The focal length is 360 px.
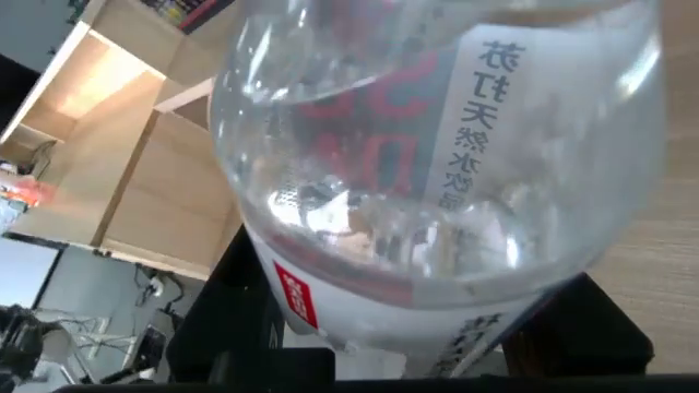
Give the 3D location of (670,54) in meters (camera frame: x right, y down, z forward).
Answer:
(0.385, -0.165, 0.410)

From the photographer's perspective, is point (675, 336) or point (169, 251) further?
point (169, 251)

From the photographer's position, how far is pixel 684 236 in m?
0.339

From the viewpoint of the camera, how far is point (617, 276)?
359mm

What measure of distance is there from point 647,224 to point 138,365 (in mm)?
2080

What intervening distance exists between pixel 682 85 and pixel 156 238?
930mm

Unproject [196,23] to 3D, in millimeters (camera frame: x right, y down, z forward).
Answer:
(-348, -400, 827)

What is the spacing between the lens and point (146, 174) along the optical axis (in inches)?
30.87

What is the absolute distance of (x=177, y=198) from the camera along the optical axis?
0.831 meters

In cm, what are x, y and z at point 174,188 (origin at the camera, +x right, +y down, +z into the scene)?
(-39.9, -1.2, 82.8)

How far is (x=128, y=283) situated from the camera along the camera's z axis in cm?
268.1

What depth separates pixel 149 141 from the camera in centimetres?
78.9

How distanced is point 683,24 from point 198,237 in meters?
0.939

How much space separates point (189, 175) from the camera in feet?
2.800

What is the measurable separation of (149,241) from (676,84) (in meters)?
0.931

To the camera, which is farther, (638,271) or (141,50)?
(141,50)

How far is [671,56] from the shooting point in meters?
0.409

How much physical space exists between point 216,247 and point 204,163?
0.701 ft

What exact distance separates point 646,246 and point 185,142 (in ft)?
2.847

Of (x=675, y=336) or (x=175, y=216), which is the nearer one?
(x=675, y=336)

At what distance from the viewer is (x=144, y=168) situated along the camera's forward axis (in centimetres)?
78.1
